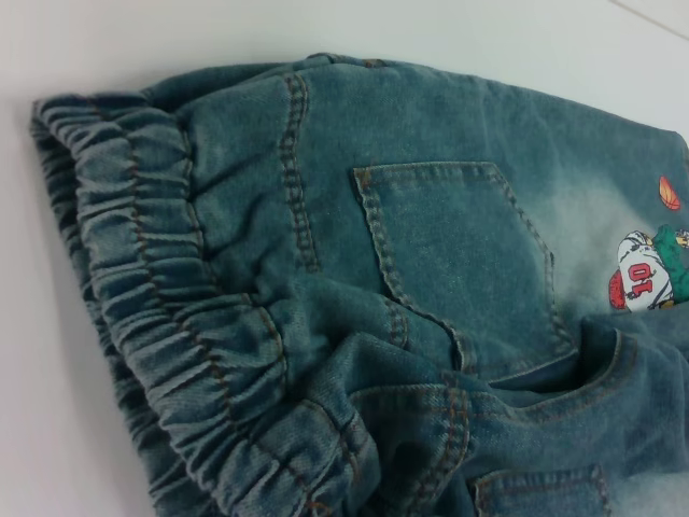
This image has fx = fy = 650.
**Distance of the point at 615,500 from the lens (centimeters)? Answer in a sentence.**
From the viewpoint of this photo, the point at 615,500 is 33.7 cm away.

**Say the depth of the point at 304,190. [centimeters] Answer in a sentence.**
The camera is separated from the point at 304,190 by 27.0 cm.

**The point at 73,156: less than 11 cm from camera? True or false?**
false

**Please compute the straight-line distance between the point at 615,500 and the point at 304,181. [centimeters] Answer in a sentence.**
The distance of the point at 615,500 from the point at 304,181 is about 22.9 cm.

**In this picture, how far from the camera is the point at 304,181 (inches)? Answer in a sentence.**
From where the picture was taken, the point at 304,181 is about 10.7 in away.

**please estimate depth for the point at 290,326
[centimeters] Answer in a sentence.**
Looking through the camera, the point at 290,326 is about 23.6 cm away.

